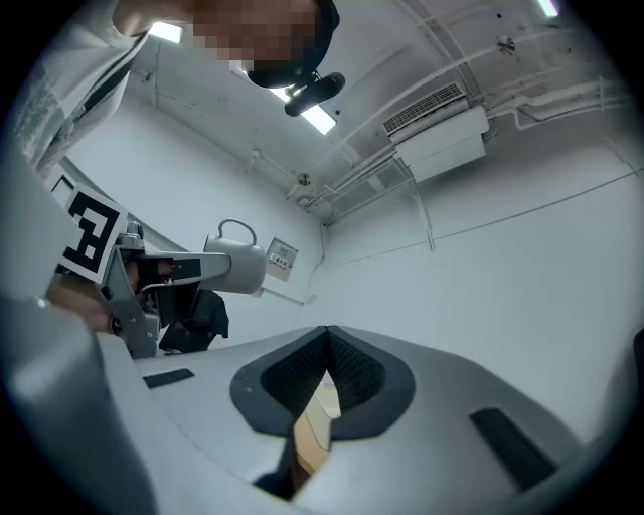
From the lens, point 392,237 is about 67.9 in away.
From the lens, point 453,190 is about 51.0 in away.
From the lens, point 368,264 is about 72.5 in away.
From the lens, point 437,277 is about 44.7 in away.
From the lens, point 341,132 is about 67.7 in away.
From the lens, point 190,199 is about 61.6 in away.
